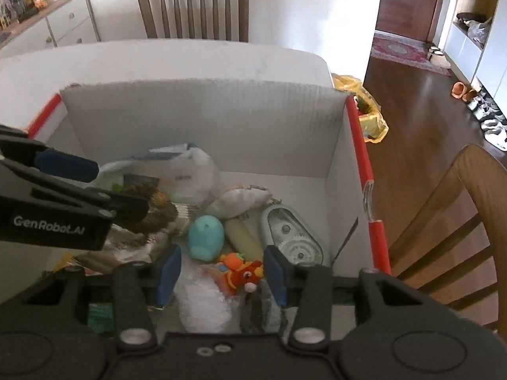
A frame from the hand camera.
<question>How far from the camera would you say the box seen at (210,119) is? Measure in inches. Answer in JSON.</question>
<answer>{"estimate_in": 10.3}</answer>
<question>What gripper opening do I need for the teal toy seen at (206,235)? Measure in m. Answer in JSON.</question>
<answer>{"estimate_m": 0.032}</answer>
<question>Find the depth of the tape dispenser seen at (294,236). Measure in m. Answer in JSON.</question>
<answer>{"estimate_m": 0.242}</answer>
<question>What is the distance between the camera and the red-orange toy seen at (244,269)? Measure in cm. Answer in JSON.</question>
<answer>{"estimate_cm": 21.3}</answer>
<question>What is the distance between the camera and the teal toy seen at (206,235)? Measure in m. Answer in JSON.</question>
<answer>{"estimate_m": 0.236}</answer>
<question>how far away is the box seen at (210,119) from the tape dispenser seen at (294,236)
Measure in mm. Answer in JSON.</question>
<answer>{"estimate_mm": 127}</answer>
